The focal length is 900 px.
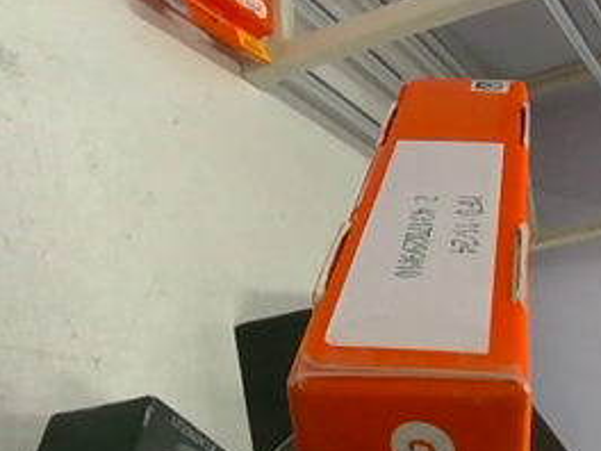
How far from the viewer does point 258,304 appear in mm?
524

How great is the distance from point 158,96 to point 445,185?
38.8 centimetres

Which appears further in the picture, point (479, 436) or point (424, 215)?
point (424, 215)

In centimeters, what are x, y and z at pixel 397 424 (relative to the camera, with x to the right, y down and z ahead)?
(1.0, 2.0, 8.9)

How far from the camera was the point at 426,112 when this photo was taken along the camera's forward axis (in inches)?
5.86

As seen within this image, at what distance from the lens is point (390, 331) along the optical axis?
9.4 centimetres

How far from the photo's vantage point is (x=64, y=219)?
1.373 feet

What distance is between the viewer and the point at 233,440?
0.473 metres

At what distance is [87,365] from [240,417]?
0.105m

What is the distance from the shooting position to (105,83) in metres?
0.465

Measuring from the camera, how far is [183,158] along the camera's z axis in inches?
19.65

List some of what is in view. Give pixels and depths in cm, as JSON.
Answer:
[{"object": "orange razor pack", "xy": [420, 440], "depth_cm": 8.9}]

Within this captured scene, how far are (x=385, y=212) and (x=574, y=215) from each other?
0.846 m

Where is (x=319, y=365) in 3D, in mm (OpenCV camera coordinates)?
(2, 14, 90)

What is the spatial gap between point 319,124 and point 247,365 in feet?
0.688

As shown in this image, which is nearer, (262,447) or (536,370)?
(262,447)

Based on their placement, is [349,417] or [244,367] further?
[244,367]

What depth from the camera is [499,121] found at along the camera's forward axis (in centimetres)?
14.4
